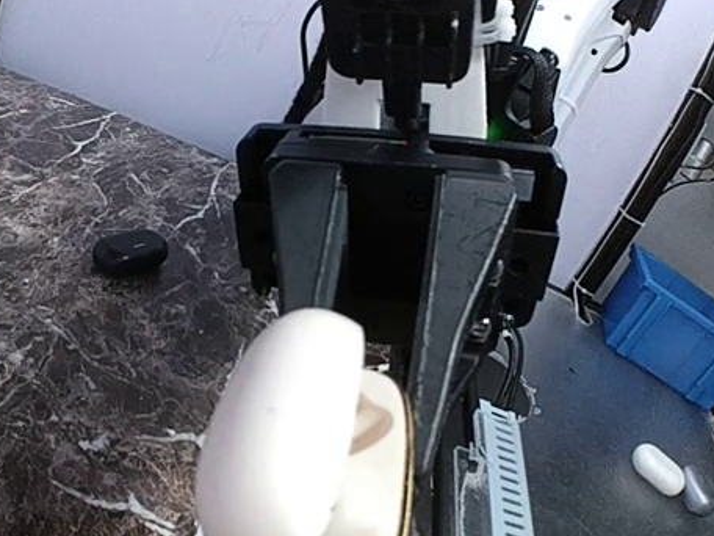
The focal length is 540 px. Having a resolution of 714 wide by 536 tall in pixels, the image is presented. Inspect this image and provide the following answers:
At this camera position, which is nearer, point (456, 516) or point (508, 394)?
point (456, 516)

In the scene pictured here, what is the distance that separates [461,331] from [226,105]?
665 millimetres

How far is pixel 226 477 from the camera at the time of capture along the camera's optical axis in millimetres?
67

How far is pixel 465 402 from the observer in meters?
0.451

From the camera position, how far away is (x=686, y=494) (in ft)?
1.452

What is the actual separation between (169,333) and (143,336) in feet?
0.070

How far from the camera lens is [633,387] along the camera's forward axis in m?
0.611

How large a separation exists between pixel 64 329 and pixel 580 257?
680mm

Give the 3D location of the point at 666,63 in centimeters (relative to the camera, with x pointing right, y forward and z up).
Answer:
(42.0, 60.7, 27.0)

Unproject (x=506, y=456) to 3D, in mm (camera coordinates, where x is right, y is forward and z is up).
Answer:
(123, 408, -152)

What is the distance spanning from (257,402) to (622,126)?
72.4cm

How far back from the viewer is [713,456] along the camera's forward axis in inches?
21.92

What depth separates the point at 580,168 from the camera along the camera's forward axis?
0.691 meters

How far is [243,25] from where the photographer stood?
64.9 cm

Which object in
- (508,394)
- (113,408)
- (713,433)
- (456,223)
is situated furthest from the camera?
(713,433)

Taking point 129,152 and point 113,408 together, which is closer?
point 113,408

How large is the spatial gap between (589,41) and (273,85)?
1.414 ft

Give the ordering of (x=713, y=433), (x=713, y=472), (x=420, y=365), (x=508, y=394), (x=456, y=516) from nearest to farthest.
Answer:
1. (x=420, y=365)
2. (x=456, y=516)
3. (x=508, y=394)
4. (x=713, y=472)
5. (x=713, y=433)

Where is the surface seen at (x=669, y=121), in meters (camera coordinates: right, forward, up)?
(0.435, 0.640, 0.199)

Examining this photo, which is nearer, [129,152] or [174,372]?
[174,372]

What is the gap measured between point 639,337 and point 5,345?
2.320 feet

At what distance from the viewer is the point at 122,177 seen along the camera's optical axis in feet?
1.678

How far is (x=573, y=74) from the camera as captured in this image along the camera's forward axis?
400 millimetres
